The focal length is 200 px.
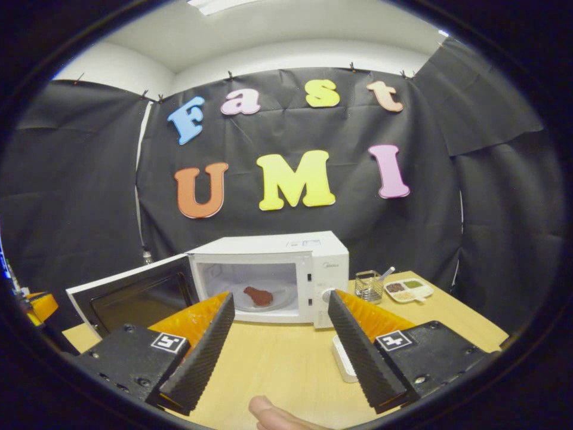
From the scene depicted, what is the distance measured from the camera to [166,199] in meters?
0.906

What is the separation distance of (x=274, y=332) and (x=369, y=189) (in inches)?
30.48

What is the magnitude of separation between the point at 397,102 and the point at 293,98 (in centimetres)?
62.6

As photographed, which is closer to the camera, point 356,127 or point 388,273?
point 388,273

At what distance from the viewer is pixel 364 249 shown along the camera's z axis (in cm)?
84.6

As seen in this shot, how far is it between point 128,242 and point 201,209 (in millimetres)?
477

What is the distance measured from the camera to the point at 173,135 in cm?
90.5

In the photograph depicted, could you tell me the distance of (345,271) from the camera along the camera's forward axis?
40.5 cm

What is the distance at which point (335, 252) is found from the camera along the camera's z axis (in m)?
0.413

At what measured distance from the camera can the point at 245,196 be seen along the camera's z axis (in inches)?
35.80

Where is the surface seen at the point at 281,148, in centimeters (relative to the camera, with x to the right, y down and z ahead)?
(-2.1, -38.0, 90.7)

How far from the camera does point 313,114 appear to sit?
2.884 feet

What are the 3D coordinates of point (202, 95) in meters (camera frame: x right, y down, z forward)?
(-0.517, -0.876, 0.905)

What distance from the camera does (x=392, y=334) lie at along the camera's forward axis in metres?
0.066

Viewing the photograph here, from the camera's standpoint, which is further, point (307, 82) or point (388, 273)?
point (307, 82)

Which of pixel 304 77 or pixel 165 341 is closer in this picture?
pixel 165 341

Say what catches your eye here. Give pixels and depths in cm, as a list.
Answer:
- microwave (277, 263): 45.6 cm

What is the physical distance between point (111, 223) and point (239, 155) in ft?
2.759
